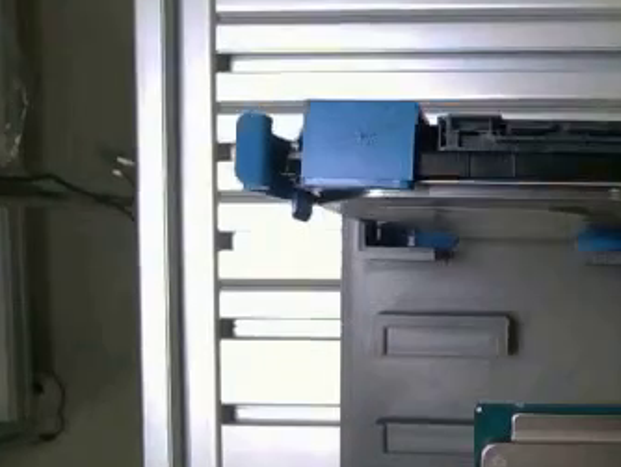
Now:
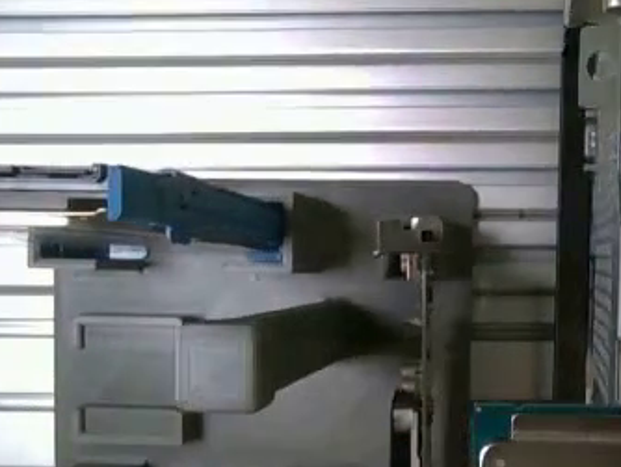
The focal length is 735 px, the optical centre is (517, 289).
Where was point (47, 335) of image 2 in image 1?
[329, 338]
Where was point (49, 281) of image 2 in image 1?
[334, 275]
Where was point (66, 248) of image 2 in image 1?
[384, 234]
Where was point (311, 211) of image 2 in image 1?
out of view
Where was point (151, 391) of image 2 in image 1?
[461, 404]
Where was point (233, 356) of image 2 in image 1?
out of view
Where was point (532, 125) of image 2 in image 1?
out of view
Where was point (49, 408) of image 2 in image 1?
[326, 422]
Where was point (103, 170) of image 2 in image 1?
out of view
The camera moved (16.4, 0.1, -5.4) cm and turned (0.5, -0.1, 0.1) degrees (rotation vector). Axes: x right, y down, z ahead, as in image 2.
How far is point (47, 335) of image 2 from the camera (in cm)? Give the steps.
Same point in image 1: (329, 338)
Lens distortion: small
Without the rotation = (329, 338) rotated by (-0.5, 0.1, -0.1) degrees = (330, 345)
Disparity in x = 330 - 47 = 283 px
Pixels from centre = 330 - 517 = -187 px
Depth = (focal length * move right - pixels from centre * move ahead) / disparity = (735 * 16.4 - (-187) * (-5.4)) / 283 = (12054 - 1009.8) / 283 = 11044.2 / 283 = 39.0 cm
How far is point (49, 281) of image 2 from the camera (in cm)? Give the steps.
Same point in image 1: (334, 275)
Lens distortion: small
Without the rotation = (334, 275) rotated by (-0.5, 0.1, -0.1) degrees = (335, 282)
Disparity in x = 335 - 49 = 286 px
Pixels from centre = 335 - 517 = -182 px
Depth = (focal length * move right - pixels from centre * move ahead) / disparity = (735 * 16.4 - (-182) * (-5.4)) / 286 = (12054 - 982.8) / 286 = 11071.2 / 286 = 38.7 cm
